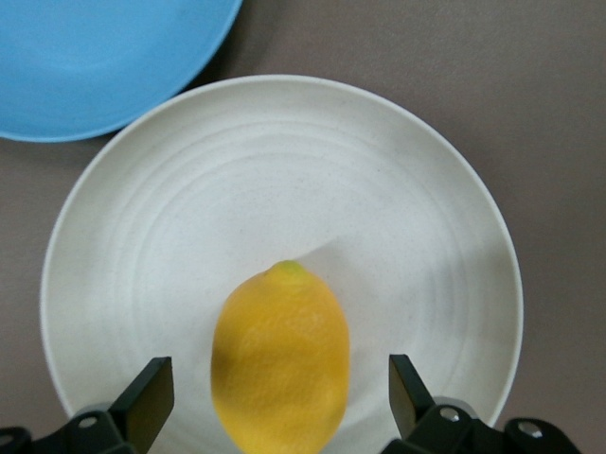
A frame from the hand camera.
end effector aim correction toward the blue plate at (87, 65)	left by 9.6 cm, then up by 13.7 cm
the pale plate at (247, 174) lateral position vs fingertips	left by 1.8 cm
fingertip approach offset of the pale plate at (247, 174)	3.0 cm
range to the lemon at (280, 342) from gripper tips	1.9 cm
